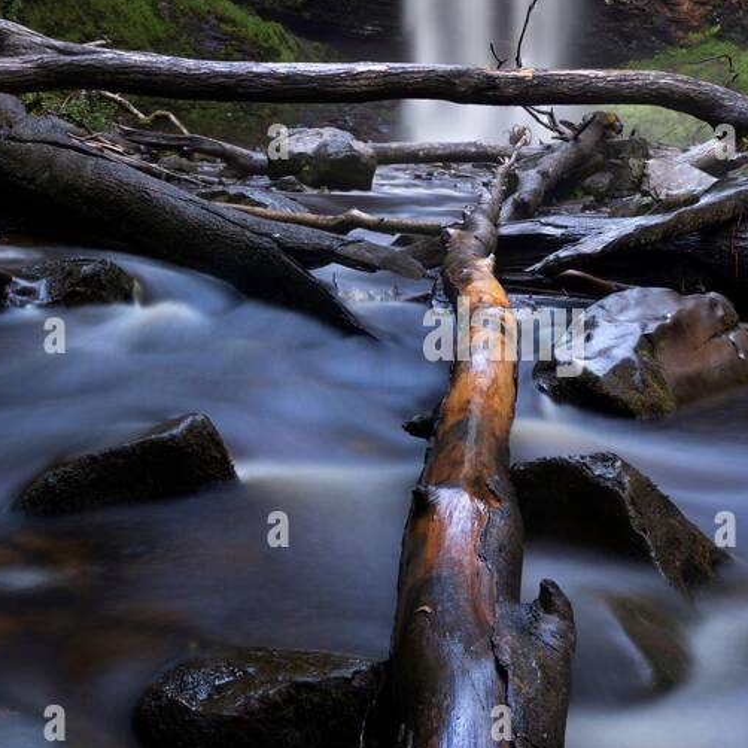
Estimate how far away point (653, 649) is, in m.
2.932
